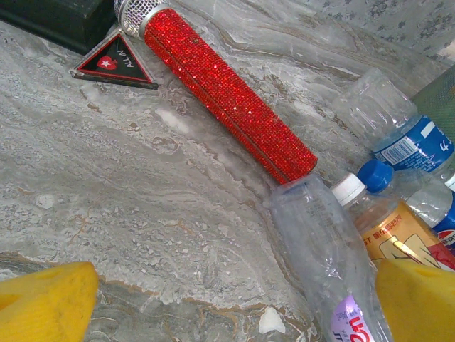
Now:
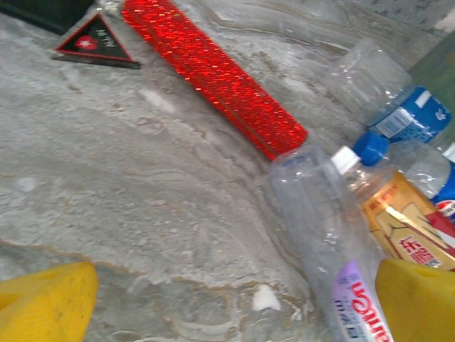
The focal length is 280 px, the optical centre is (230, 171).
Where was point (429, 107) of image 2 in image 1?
[433, 138]
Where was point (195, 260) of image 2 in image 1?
[204, 281]
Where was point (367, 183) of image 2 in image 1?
[372, 211]
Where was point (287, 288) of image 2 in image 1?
[292, 312]
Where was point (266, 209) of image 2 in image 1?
[274, 232]
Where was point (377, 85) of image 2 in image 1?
[383, 114]
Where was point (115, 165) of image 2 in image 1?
[130, 184]
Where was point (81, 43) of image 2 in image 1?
[102, 63]
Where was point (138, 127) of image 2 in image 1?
[154, 147]
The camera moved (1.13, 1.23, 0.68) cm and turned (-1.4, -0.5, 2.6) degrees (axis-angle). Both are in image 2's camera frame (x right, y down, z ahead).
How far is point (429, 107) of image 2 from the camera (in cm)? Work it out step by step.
Match in image 1: (433, 138)
Lens distortion: small
With the camera's turn undone = (433, 138) rotated by (1.4, 0.5, -2.6) degrees = (436, 121)
Disparity in y = 121 - 107 = 14 px
Pixels from centre = 121 - 171 = -50 px
Depth = (focal length · move down - pixels from centre · move ahead) / disparity = (280 · 1.23 - (-50) · 0.68) / 14 = (344.4 - (-34)) / 14 = 378.4 / 14 = 27.0 cm
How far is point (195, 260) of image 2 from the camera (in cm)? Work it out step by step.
Match in image 1: (204, 281)
Lens distortion: small
With the camera's turn undone = (204, 281) rotated by (1.4, 0.5, -2.6) degrees = (212, 274)
Disparity in x = 212 - 195 = 17 px
Pixels from centre = 212 - 230 = -18 px
Depth = (focal length · move right - pixels from centre · move ahead) / disparity = (280 · 1.13 - (-18) · 0.68) / 17 = (316.4 - (-12.24)) / 17 = 328.64 / 17 = 19.3 cm
